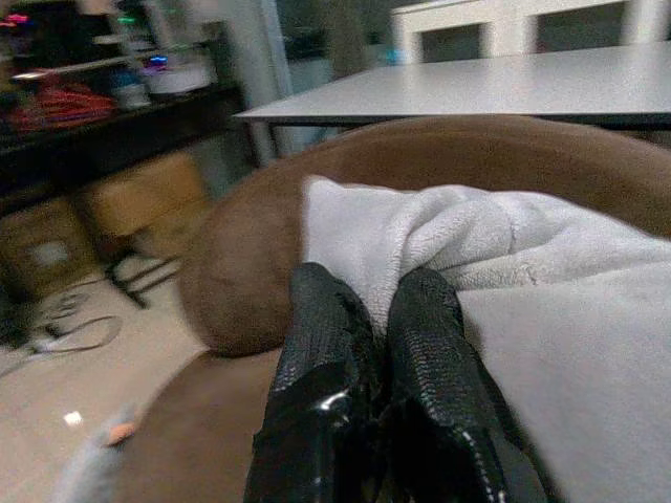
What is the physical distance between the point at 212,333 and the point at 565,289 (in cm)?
72.6

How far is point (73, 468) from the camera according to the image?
0.64 m

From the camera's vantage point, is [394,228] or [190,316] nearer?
[394,228]

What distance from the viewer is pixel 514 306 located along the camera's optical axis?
84mm

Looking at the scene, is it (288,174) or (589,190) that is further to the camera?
(288,174)

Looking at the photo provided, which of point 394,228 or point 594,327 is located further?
point 394,228

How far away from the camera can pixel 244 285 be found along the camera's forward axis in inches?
28.68

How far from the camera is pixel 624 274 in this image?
0.08 metres

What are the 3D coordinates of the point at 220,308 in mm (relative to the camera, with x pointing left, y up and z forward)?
(197, -104, 729)

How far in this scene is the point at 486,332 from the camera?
0.272ft

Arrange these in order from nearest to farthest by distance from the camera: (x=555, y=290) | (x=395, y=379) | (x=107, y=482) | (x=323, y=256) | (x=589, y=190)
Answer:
(x=395, y=379)
(x=555, y=290)
(x=323, y=256)
(x=589, y=190)
(x=107, y=482)

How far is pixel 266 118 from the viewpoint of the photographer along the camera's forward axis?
3.269ft

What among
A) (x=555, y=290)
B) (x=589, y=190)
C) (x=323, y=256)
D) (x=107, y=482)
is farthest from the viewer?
(x=107, y=482)

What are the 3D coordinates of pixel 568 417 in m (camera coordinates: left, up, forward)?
(-0.036, -0.026, 0.066)

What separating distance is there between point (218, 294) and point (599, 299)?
695 mm

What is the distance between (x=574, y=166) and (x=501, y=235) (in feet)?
1.55

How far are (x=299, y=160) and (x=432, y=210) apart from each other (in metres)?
0.69

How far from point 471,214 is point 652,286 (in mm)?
38

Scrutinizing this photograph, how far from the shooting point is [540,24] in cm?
108.0

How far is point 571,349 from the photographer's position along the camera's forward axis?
7.1 centimetres

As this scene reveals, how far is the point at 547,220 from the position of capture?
11.2 centimetres

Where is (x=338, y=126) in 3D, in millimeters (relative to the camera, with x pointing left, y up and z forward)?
(-5, 253, 886)
